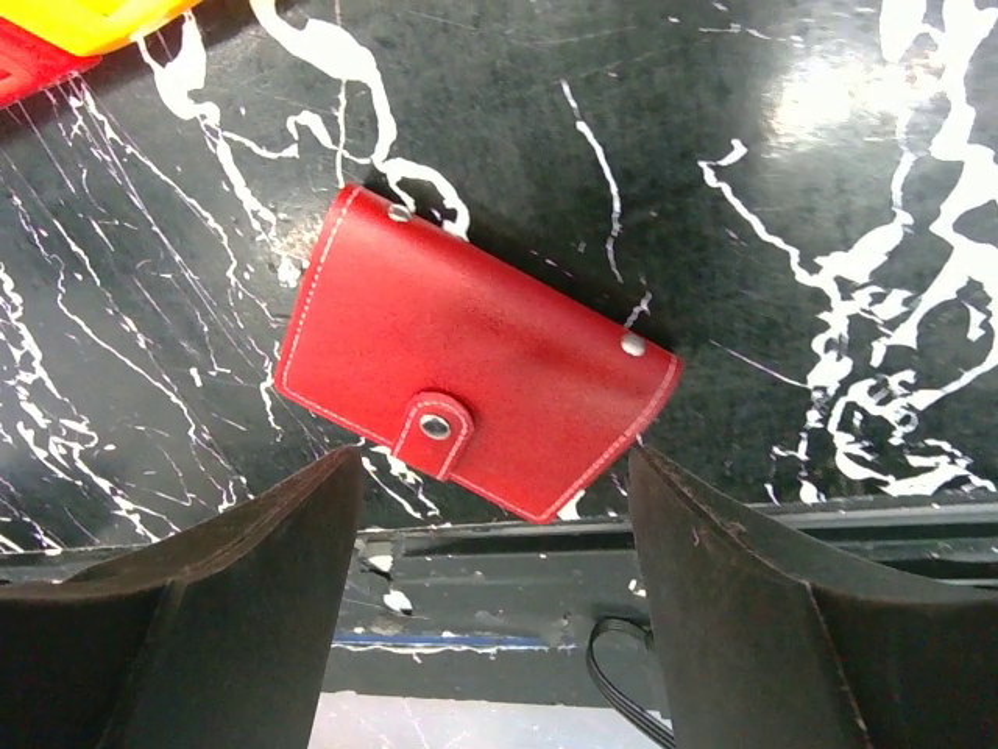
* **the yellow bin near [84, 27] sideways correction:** Left: 3.3 inches
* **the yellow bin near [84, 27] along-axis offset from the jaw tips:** 2.1 inches
